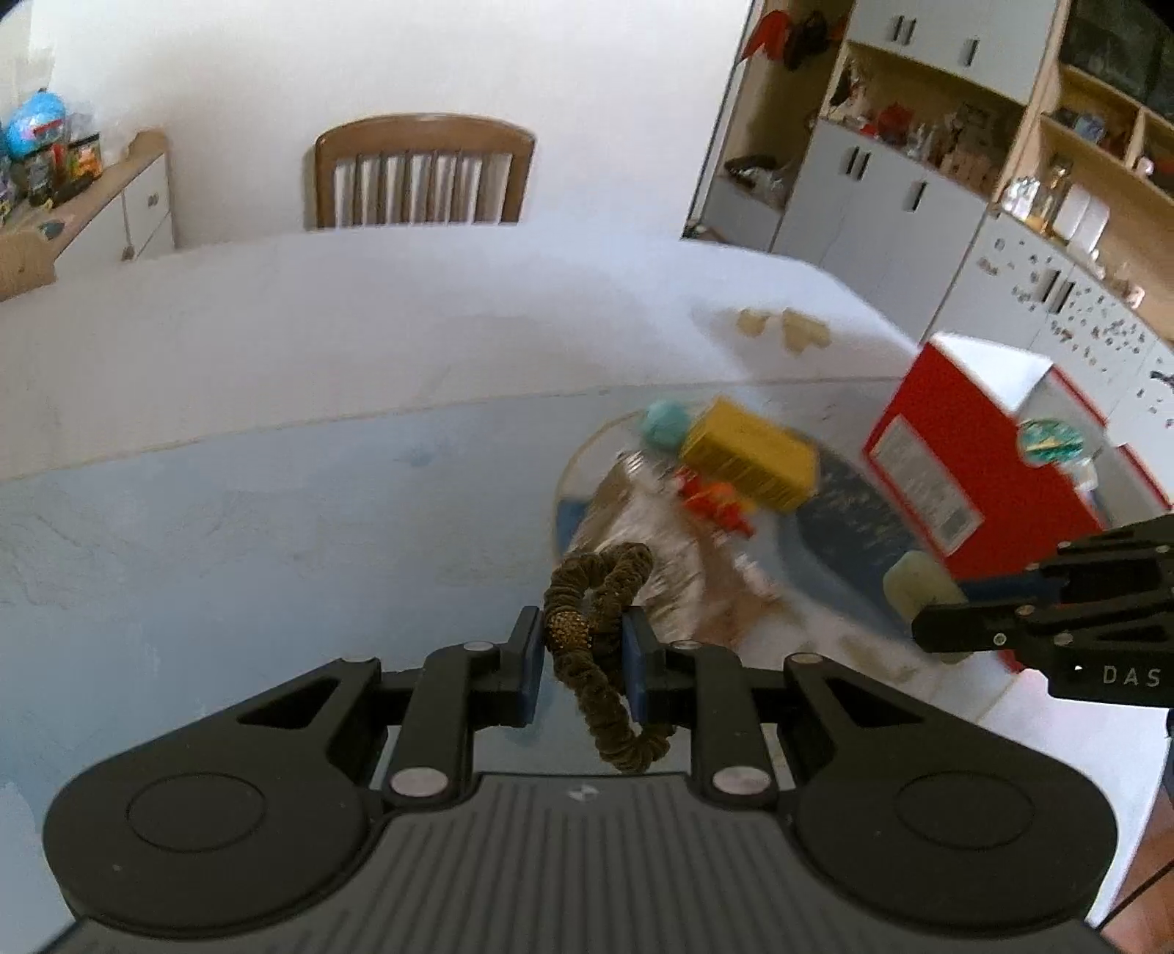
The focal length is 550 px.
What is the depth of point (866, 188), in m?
1.94
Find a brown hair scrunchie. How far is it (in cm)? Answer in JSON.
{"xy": [599, 646], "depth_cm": 14.0}
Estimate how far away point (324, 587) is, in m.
0.22
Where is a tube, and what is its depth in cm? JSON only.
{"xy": [914, 588], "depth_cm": 18.5}
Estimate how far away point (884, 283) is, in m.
2.01
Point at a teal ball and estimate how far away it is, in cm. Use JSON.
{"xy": [666, 424], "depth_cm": 32.1}
